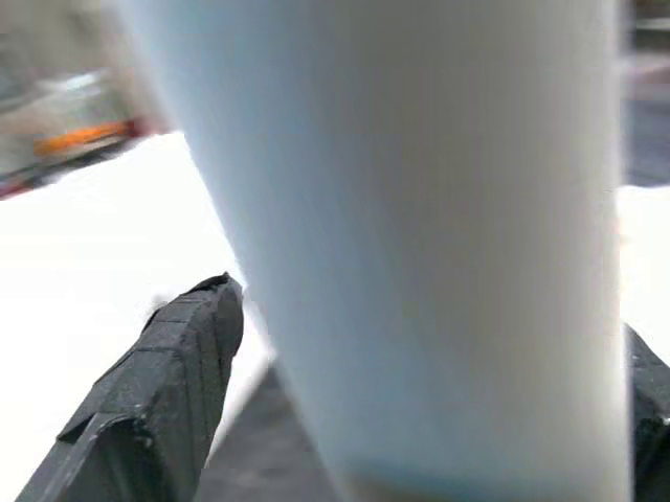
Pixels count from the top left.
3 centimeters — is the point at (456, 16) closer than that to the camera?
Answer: No
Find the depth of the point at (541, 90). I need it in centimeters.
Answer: About 4.6 centimeters
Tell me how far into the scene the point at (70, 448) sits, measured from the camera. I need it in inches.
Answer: About 2.3 inches
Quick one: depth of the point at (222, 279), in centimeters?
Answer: About 9.7 centimeters
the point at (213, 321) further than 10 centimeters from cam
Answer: No
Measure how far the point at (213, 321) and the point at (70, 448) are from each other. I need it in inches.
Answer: About 1.2 inches
